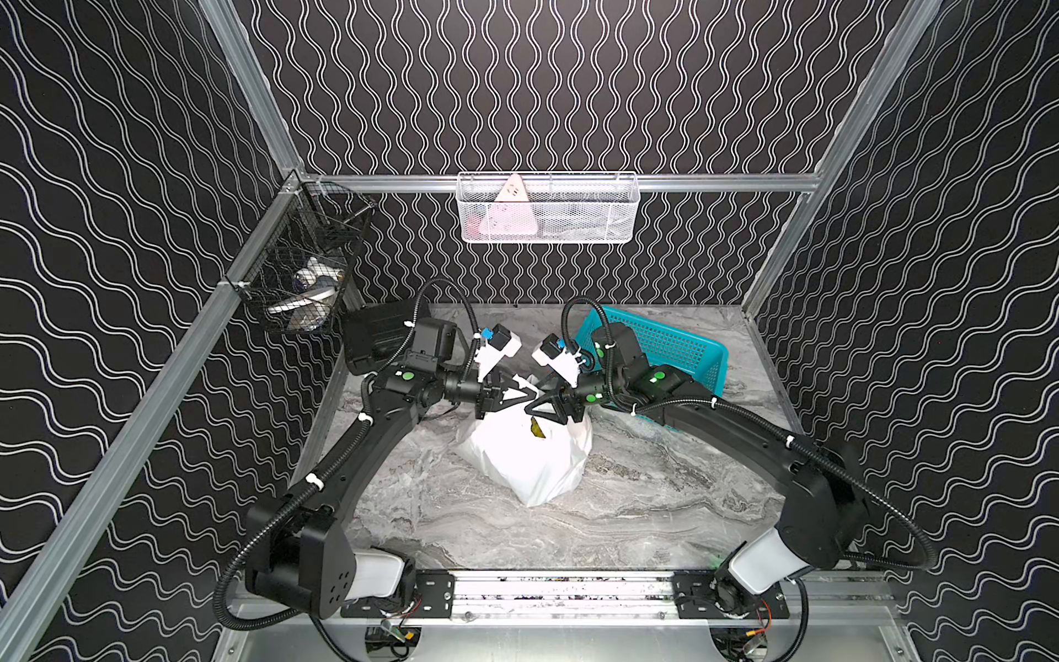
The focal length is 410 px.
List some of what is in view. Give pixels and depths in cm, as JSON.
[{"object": "pink triangular card", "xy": [511, 212], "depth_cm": 90.5}, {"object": "aluminium base rail", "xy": [479, 598], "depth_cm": 77.0}, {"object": "black wire mesh basket", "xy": [295, 274], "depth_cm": 85.8}]
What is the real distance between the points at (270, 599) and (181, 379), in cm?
36.4
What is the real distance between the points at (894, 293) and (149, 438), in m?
1.207
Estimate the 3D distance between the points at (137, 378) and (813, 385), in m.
1.286
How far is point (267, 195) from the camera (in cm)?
87.1
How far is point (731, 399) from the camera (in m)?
1.034
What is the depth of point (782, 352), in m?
1.117
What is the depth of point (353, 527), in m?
0.842
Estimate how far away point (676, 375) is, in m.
0.612
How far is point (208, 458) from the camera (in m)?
0.700
